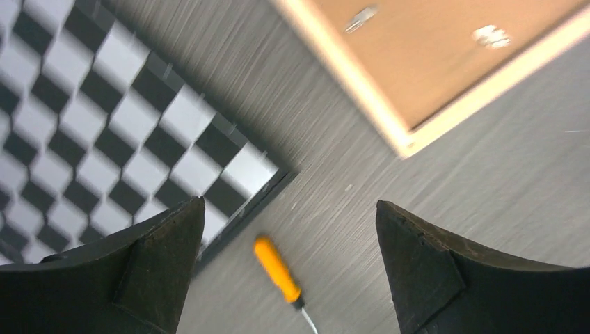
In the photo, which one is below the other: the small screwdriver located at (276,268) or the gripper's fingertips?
the small screwdriver located at (276,268)

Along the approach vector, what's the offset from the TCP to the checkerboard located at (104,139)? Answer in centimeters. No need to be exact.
roughly 12 centimeters

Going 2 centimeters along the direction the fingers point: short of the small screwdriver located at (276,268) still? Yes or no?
yes

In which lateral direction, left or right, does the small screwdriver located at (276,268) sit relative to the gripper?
left

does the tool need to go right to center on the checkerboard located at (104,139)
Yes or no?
no

